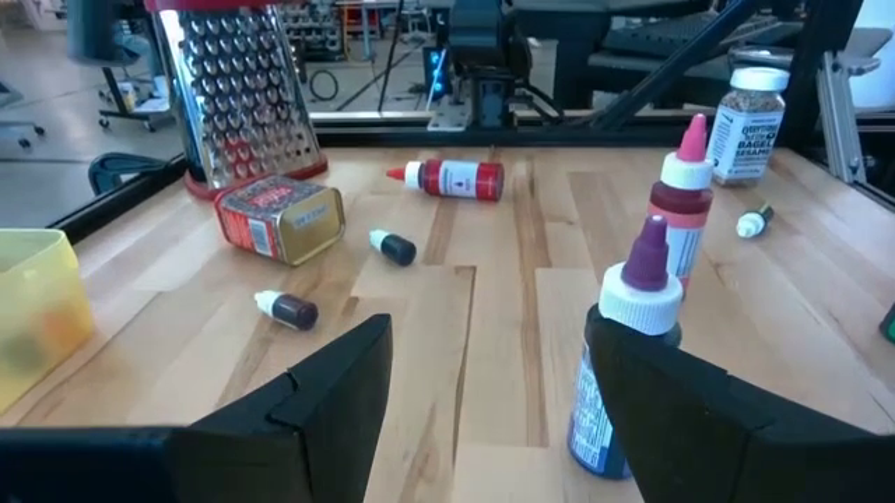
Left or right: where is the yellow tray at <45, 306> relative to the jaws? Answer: Left, I think.
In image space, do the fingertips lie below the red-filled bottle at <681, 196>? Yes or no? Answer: Yes.
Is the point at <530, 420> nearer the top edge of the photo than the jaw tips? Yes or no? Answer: No.
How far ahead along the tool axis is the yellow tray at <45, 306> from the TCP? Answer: Around 5 in forward.
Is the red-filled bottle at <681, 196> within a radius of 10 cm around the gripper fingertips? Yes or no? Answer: No.
